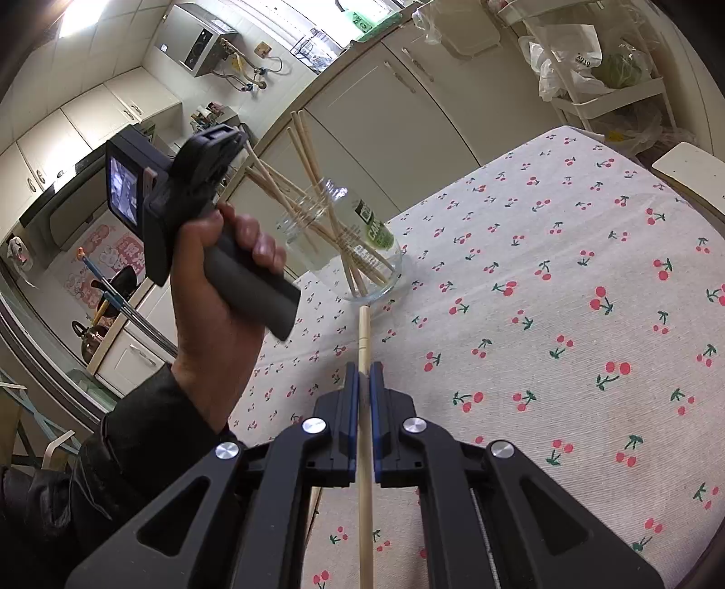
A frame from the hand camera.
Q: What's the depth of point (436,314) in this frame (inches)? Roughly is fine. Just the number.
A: 8
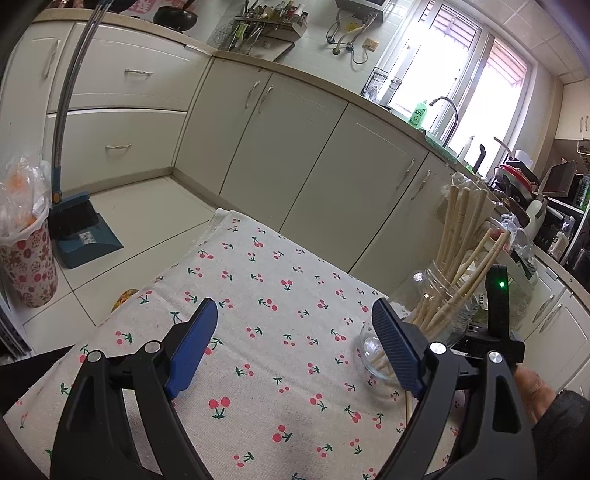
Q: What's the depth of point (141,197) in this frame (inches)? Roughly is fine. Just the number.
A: 36
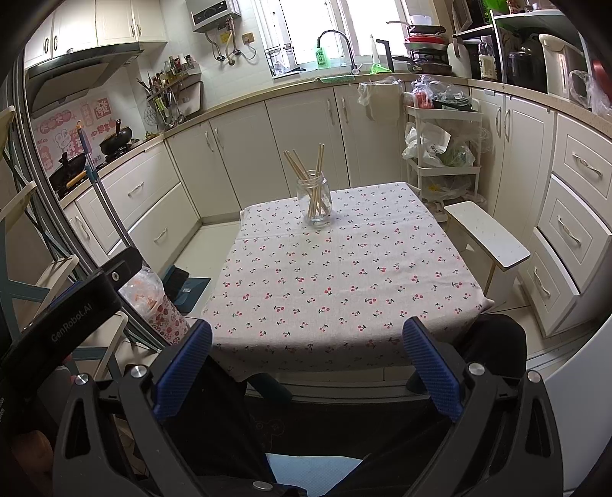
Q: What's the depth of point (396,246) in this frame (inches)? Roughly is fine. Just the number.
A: 19
